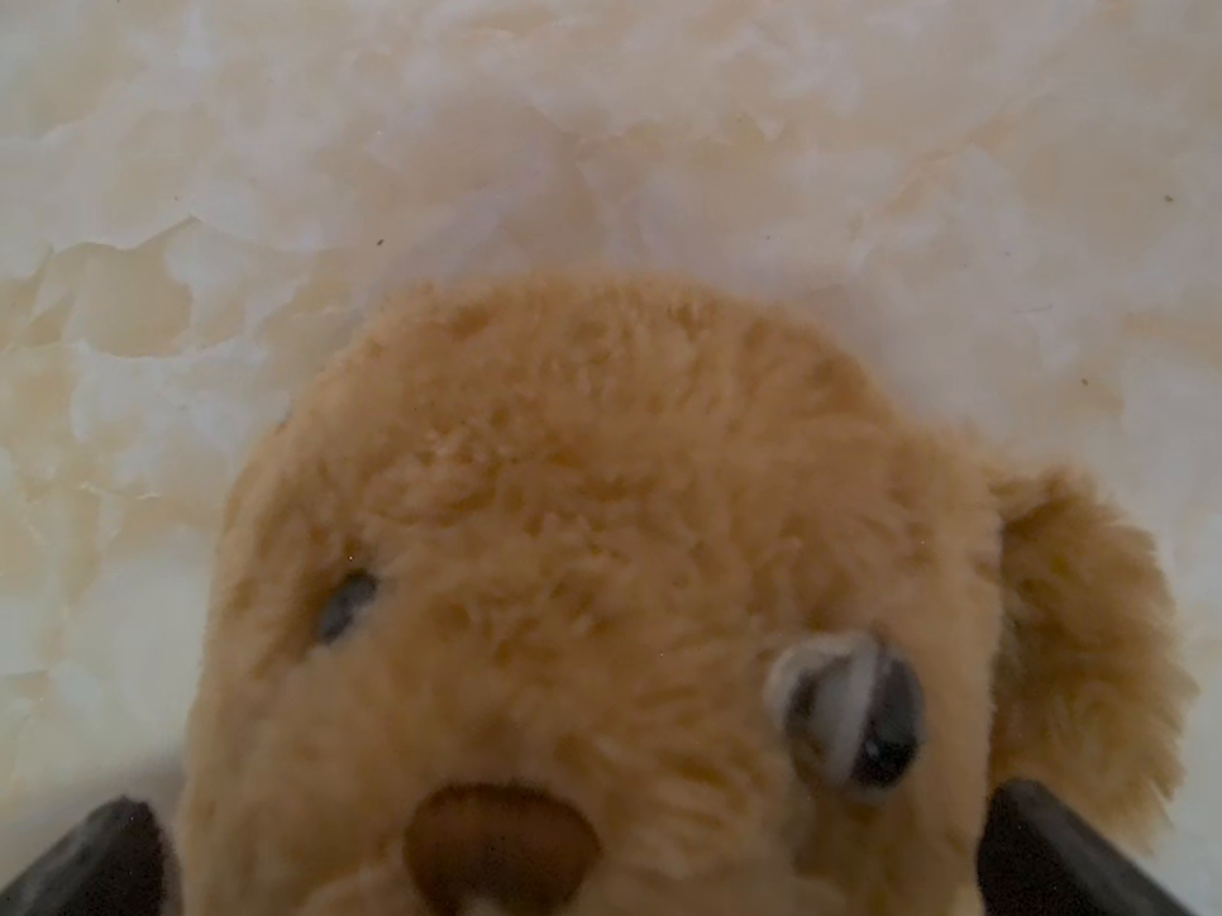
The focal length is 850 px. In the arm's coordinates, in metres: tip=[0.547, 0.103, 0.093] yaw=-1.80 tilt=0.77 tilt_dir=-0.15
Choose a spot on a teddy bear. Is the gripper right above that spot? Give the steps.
Teddy bear: at (657, 630)
Going straight down, the gripper lands at: (589, 745)
Gap right in the picture ≈ 0.012 m
Gap up in the picture ≈ 0.020 m
Picture right, in the arm's axes = (cos(yaw), sin(yaw)) = (cos(-1.80), sin(-1.80)) = (-0.227, -0.974)
Picture up, in the arm's axes = (-sin(yaw), cos(yaw)) = (0.974, -0.227)
Move = gap right × picture right + gap up × picture up = 0.012 × (-0.227, -0.974) + 0.020 × (0.974, -0.227) = (0.017, -0.016) m
Goal = tip + move = (0.547, 0.103) + (0.017, -0.016) = (0.564, 0.087) m
Length of the move = √(0.017² + (-0.016)²) = 0.023 m
Lined up (within 0.02 m)? 0.023 ≥ 0.02, so no
